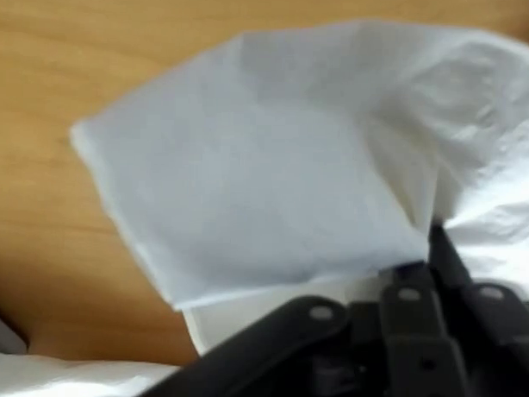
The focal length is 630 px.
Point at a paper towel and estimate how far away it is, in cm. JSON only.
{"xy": [339, 134], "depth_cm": 15.3}
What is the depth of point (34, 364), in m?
0.276
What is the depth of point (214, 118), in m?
0.156
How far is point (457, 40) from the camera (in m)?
0.149
